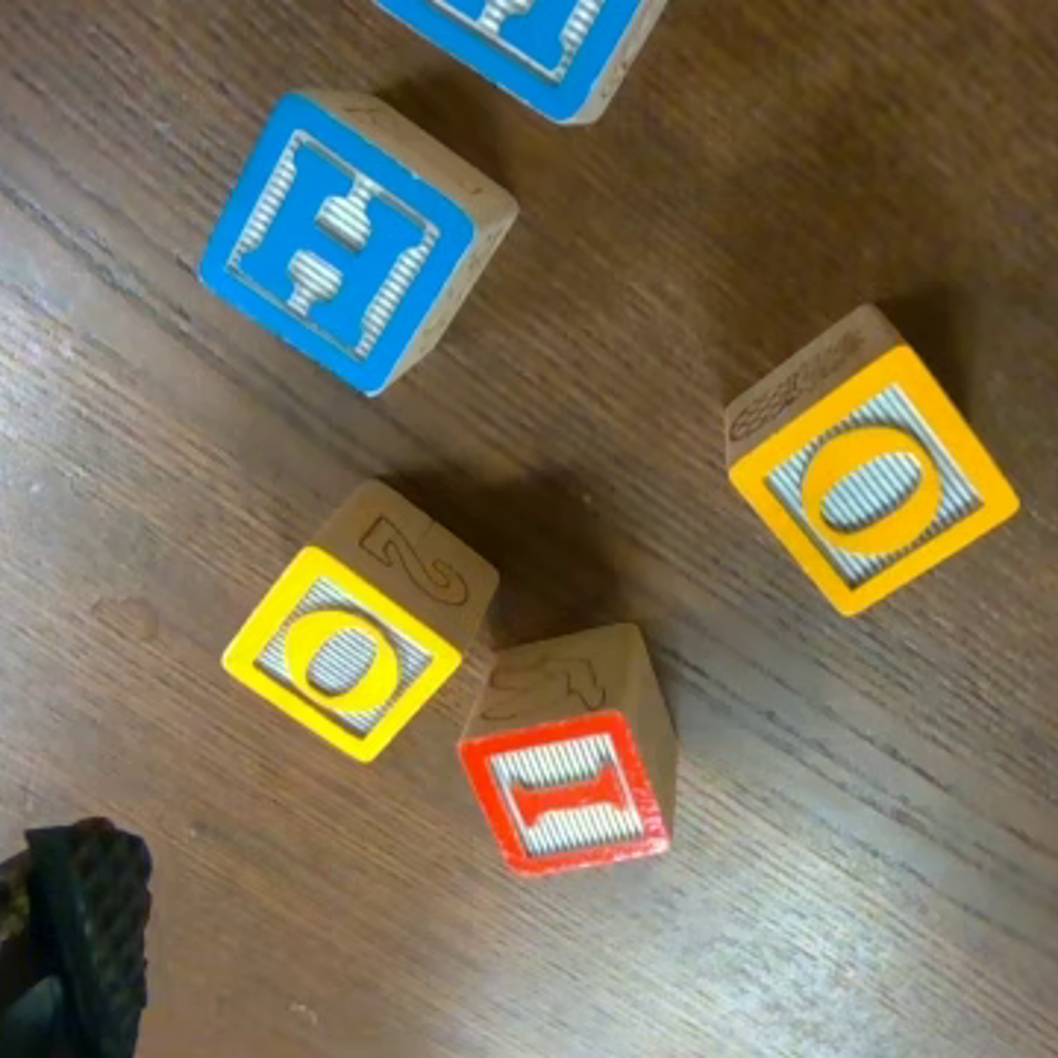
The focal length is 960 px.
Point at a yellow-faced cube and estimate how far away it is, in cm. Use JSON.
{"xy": [865, 474], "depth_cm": 13.3}
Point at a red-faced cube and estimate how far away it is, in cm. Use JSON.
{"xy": [565, 747], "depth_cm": 15.6}
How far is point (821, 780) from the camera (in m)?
0.190
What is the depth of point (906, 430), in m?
0.130
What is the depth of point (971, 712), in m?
0.181
